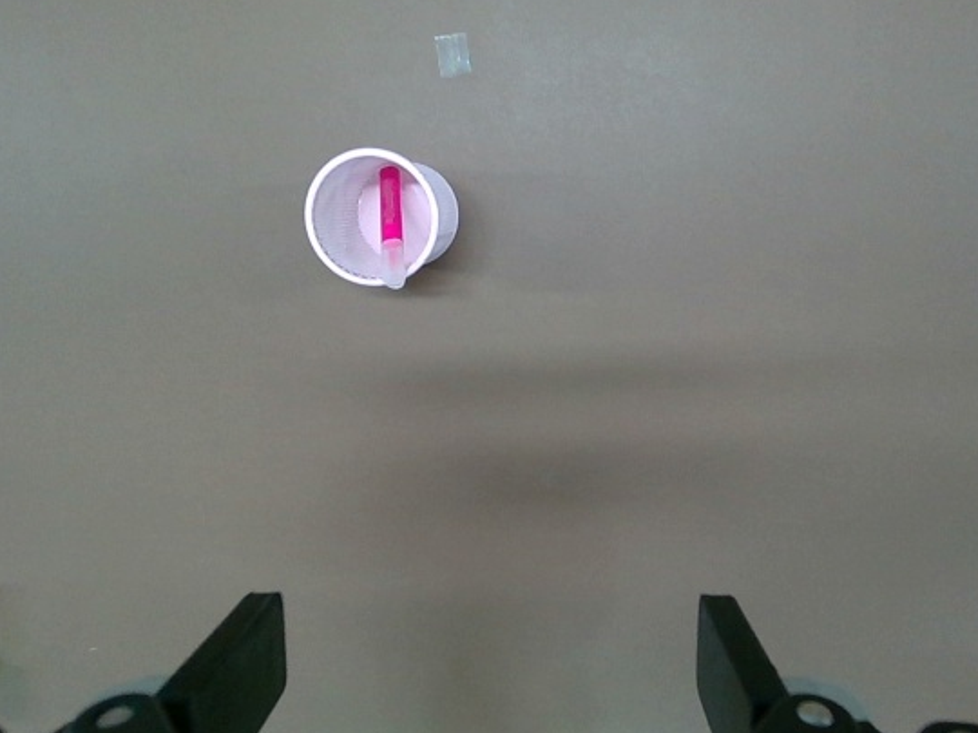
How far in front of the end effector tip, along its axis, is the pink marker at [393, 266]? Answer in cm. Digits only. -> 30.8
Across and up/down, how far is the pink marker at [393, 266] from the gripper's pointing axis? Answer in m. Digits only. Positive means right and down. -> (-0.085, -0.088)
